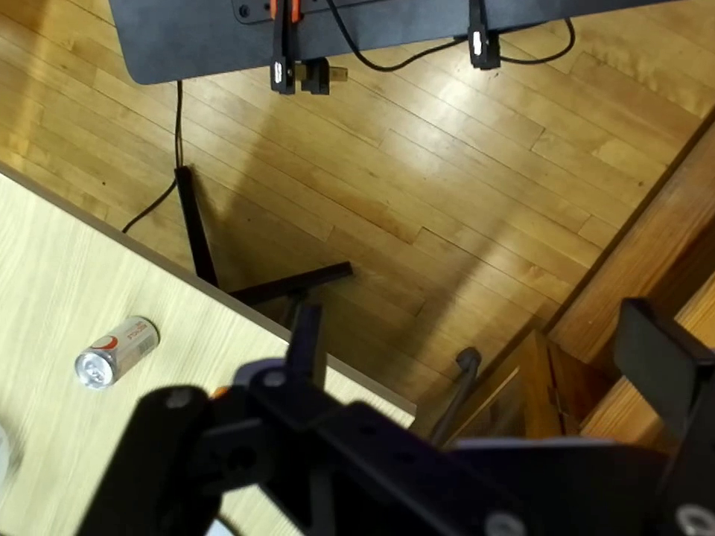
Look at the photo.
1. Does the camera see the dark platform @ (208, 37) from a shorter distance than the floor @ (439, 222)? (yes/no)
Yes
2. What's the straight distance from the surface at (554, 485) over to the dark platform @ (208, 37)? Tell me briefly.
Around 0.68 metres, point to point.
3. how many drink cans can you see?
there's one can.
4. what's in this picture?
a view down past a blurry black gripper at a silver can on a light wood table, with a dark tabletop, some black cables and a wooden floor around it.
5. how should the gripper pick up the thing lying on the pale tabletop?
gently around the middle, without crushing it
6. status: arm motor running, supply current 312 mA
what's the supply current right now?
312 mA
